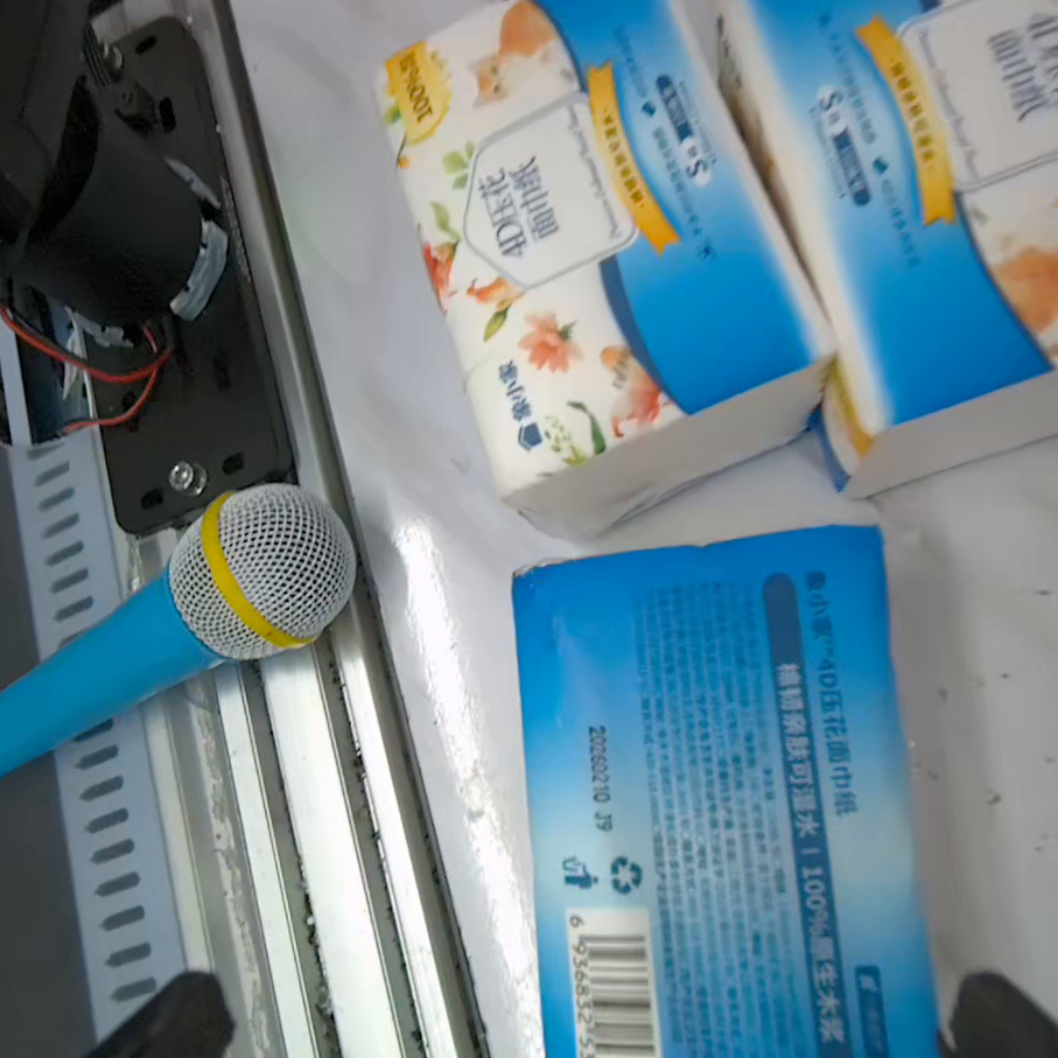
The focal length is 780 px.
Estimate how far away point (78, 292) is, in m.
0.264
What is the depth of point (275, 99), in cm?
31.5
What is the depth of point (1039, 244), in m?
0.181
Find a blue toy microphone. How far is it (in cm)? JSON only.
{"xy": [256, 587], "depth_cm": 23.6}
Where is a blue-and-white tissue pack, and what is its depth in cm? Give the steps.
Location: (738, 985)
Edges: (535, 890), (914, 853)
Span in pixels = √((914 - 535)² + (890 - 853)²) = 381 px
True span ≈ 8.5 cm
Distance from the camera = focal length × true span / span in pixels = 780 × 8.5 / 381 = 17.4 cm
